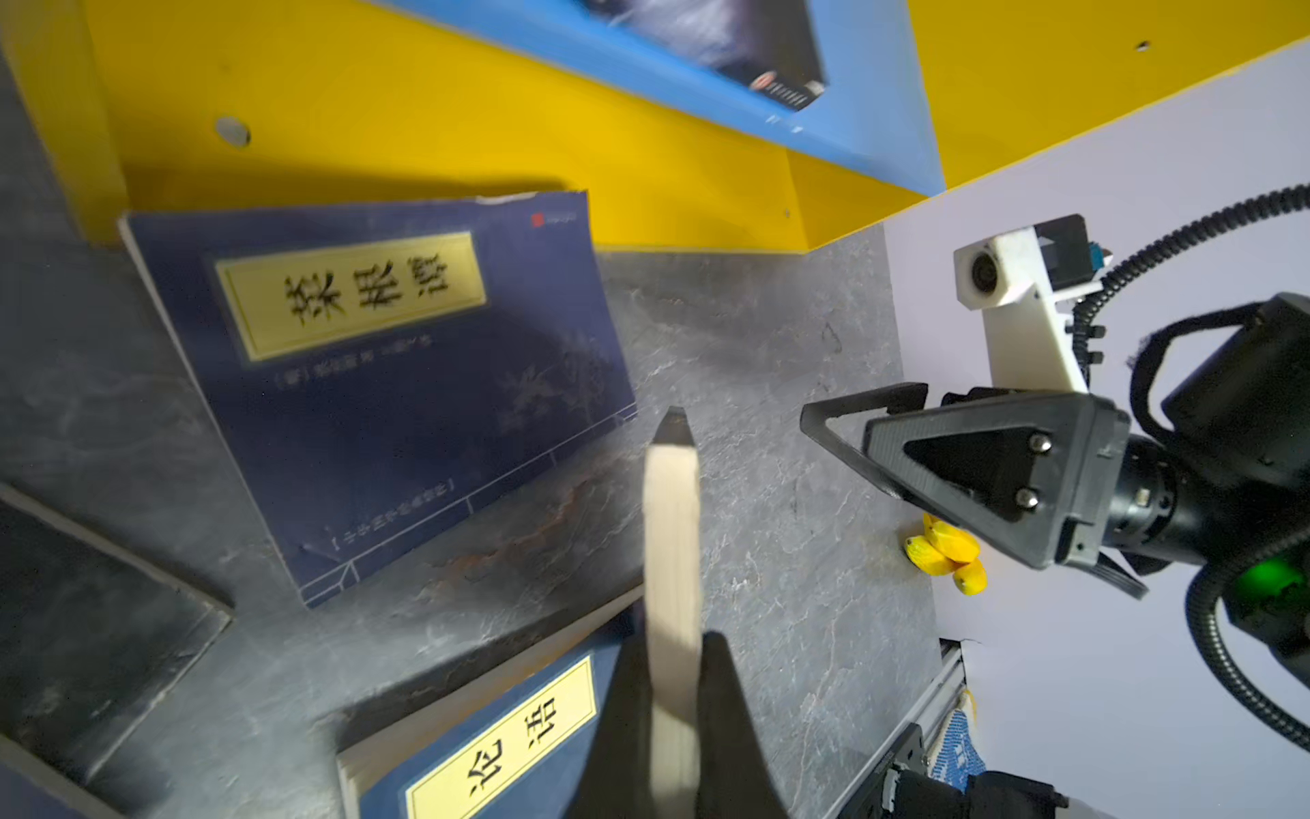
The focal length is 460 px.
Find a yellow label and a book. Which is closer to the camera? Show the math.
Yellow label: pixel (307, 299), depth ~ 16.5 cm
Book: pixel (398, 342), depth ~ 19.1 cm
Comparison: 16.5 < 19.1
Closer: yellow label
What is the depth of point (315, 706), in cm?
17.4
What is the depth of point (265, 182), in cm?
17.7
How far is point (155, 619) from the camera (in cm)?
14.1
